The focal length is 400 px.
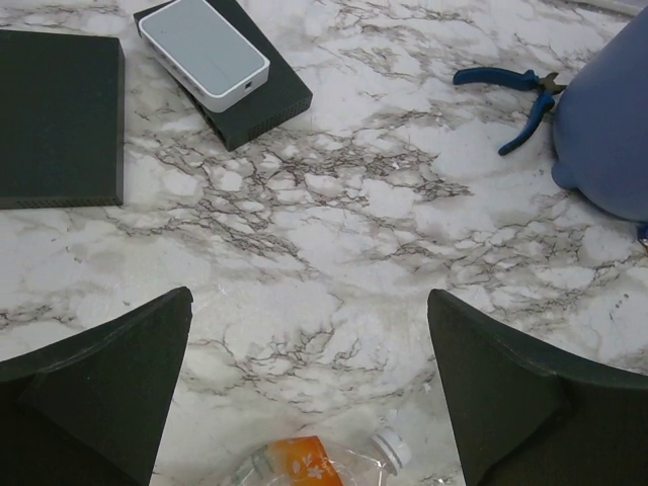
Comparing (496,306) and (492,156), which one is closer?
(496,306)

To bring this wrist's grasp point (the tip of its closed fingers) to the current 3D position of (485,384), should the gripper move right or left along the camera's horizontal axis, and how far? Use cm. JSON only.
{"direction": "right", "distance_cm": 4.6}

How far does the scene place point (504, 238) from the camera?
424mm

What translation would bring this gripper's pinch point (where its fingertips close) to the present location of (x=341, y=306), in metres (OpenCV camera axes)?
(0.020, 0.034, 0.212)

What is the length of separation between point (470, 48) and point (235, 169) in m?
0.345

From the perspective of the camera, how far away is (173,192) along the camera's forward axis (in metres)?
0.357

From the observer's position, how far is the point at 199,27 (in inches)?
14.19

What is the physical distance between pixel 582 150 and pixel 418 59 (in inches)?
8.29

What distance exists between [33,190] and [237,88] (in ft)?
0.606

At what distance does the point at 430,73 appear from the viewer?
0.471m

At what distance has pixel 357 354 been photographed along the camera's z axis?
13.85 inches

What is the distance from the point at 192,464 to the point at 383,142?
0.346 m

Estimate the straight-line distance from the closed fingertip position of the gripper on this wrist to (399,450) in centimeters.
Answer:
19.9

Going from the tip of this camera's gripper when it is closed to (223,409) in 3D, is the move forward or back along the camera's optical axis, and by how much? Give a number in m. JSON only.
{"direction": "forward", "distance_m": 0.166}

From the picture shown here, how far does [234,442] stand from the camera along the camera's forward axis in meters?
0.309

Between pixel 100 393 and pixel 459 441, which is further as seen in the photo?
pixel 459 441

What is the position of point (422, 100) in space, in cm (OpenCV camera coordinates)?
(11.0, -17.0, 45.5)

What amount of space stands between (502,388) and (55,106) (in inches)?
15.38

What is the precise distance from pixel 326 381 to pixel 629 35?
422mm

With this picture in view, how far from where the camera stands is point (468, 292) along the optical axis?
1.296ft

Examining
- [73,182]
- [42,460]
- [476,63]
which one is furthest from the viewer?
[476,63]

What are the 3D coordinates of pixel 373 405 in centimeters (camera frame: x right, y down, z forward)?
(4.0, 13.6, 34.2)

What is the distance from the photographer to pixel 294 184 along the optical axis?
38.7cm

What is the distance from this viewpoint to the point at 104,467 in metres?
0.091

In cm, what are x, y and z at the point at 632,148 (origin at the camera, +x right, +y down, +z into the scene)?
(28.7, -9.4, 36.9)

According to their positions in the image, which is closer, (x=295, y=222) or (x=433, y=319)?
(x=433, y=319)

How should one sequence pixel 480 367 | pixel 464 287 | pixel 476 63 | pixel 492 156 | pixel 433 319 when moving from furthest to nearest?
pixel 476 63, pixel 492 156, pixel 464 287, pixel 433 319, pixel 480 367
